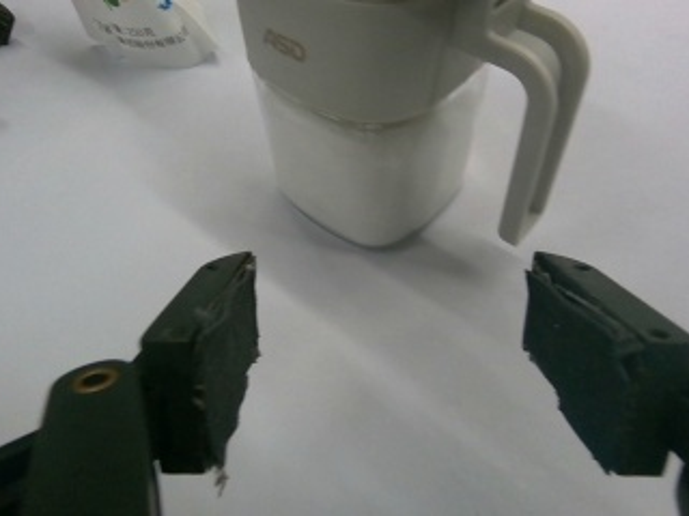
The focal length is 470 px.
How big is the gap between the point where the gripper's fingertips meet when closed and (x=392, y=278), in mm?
75

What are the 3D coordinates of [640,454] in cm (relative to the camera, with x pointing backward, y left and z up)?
(-6.8, -4.4, -2.9)

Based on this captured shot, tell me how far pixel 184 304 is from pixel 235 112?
0.193 m

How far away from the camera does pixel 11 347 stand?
178 mm

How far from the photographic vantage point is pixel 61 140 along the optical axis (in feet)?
0.799

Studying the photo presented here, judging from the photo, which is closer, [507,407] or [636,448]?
[636,448]

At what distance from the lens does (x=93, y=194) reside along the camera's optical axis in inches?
8.69

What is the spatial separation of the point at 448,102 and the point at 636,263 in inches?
4.08

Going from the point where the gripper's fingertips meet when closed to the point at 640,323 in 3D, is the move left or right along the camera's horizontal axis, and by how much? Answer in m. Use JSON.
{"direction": "right", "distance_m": 0.034}

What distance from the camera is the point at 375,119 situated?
145 millimetres

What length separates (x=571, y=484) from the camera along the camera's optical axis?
0.142 meters

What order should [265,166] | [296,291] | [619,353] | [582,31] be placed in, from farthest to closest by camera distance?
[582,31] → [265,166] → [296,291] → [619,353]

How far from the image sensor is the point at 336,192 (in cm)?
17.8

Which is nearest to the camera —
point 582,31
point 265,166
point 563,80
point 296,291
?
point 563,80

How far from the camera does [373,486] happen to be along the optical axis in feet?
0.476

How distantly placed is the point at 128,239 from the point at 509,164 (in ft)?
0.577

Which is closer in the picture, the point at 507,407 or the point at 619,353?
the point at 619,353

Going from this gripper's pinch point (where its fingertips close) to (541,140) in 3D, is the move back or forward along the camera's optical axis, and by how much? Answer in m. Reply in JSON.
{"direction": "forward", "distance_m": 0.023}

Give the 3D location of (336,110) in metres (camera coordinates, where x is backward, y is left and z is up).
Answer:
(-0.147, 0.002, 0.046)

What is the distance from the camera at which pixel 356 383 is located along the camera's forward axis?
6.44 inches

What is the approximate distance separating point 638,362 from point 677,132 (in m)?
0.216

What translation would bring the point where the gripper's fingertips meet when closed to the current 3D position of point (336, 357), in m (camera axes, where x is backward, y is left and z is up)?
(-0.057, 0.013, -0.030)

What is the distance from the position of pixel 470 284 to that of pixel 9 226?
20.4cm

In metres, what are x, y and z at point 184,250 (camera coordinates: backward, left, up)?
(-0.200, 0.068, 0.003)

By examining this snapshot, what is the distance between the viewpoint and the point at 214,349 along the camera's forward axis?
74mm

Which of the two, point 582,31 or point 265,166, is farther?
point 582,31

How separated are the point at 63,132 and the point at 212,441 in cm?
23.7
